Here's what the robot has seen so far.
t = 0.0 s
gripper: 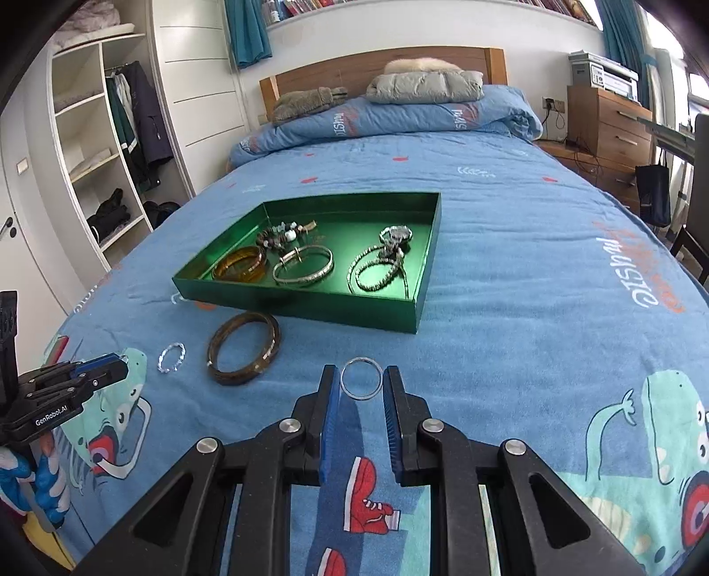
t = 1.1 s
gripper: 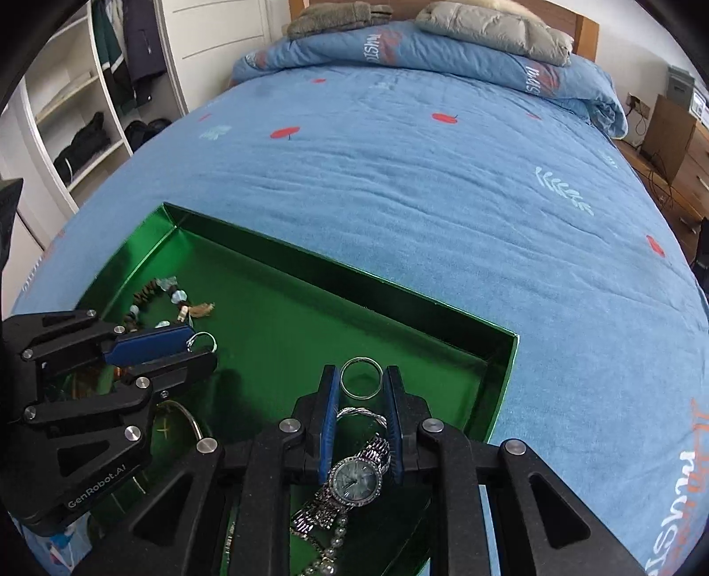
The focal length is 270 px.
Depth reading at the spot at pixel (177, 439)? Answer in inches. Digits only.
4.7
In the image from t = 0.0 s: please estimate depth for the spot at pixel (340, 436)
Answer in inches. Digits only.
6.2
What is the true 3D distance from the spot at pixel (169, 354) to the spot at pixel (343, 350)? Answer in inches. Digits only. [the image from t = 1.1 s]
4.1
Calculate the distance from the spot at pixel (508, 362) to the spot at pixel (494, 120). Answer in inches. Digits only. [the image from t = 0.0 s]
49.2
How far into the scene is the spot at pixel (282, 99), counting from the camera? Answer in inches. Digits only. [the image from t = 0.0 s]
44.7
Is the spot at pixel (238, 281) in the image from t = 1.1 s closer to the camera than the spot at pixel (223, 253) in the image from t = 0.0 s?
Yep
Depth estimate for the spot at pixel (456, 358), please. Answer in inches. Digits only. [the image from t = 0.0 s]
7.3
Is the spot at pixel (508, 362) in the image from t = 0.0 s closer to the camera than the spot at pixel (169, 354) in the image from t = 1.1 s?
Nope
